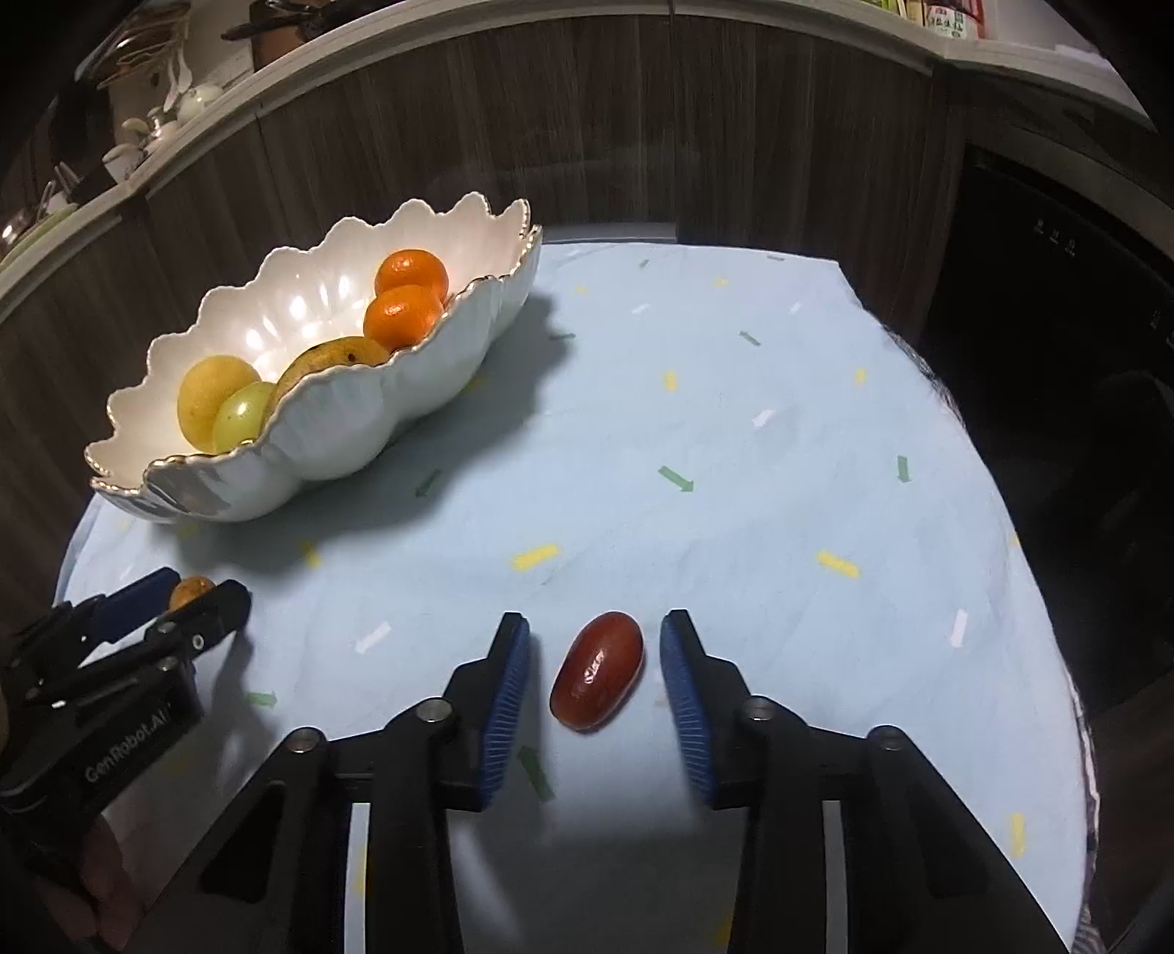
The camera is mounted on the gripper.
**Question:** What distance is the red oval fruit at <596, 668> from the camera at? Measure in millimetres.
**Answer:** 108 millimetres

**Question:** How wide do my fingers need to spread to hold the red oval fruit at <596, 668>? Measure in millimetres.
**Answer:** 19 millimetres

